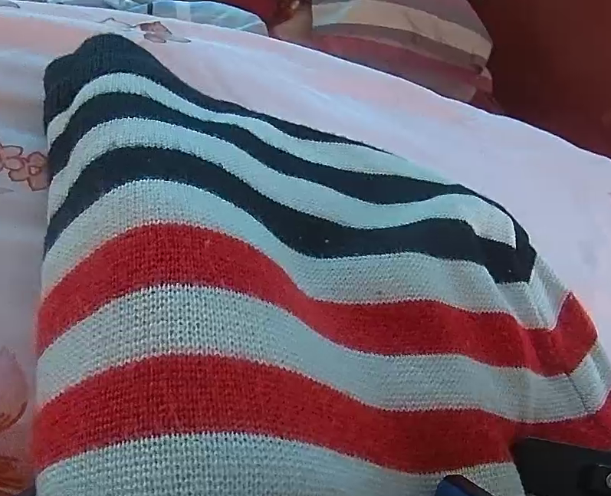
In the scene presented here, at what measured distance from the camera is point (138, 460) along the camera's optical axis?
0.329 ft

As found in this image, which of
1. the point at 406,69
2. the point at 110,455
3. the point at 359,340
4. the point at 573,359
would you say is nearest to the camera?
the point at 110,455

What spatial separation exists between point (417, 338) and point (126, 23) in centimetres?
24.8

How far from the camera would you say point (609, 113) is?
1.16 m

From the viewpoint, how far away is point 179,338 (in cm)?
11.7

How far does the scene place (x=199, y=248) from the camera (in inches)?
5.28

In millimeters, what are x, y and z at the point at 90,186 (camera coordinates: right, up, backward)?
(-57, 18, -147)

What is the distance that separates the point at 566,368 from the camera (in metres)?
0.19

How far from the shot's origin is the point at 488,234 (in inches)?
8.67

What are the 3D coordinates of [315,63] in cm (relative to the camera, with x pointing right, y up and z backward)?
(0.8, 12.6, -37.5)

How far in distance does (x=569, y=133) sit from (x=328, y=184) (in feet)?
4.07

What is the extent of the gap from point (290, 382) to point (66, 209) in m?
0.08

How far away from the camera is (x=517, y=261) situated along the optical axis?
0.722 feet

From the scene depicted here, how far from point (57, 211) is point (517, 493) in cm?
15.2

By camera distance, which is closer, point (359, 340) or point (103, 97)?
point (359, 340)

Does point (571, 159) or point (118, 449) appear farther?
point (571, 159)

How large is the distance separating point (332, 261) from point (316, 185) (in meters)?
0.04

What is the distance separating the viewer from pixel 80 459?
0.10 metres

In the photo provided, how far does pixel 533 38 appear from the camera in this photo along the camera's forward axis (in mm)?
1355

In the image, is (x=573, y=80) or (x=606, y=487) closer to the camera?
(x=606, y=487)

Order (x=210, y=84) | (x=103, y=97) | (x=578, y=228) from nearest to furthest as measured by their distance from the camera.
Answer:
(x=103, y=97)
(x=210, y=84)
(x=578, y=228)

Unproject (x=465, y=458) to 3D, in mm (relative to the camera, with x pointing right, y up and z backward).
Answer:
(44, -55, -143)

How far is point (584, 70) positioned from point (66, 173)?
1.36 metres
